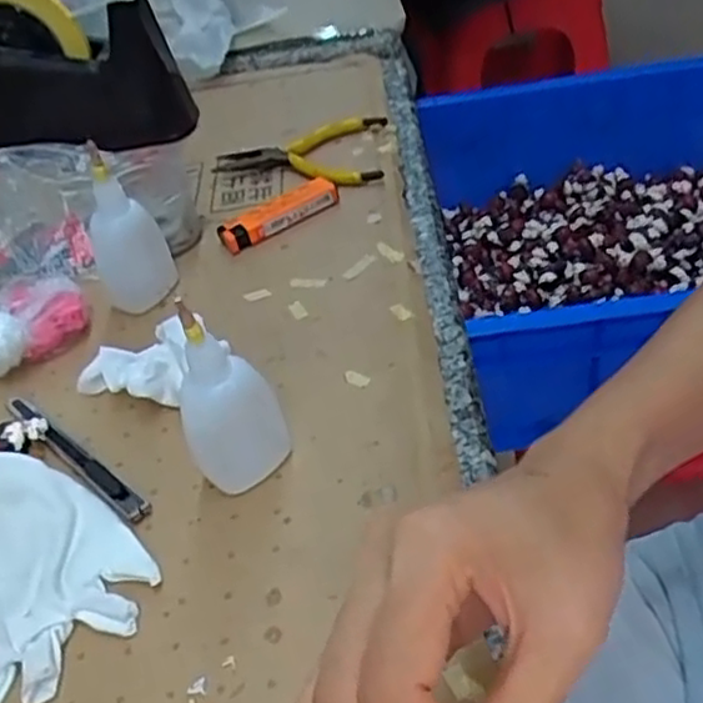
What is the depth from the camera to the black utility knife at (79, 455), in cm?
39.4
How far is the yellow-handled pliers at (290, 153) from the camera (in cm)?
55.6
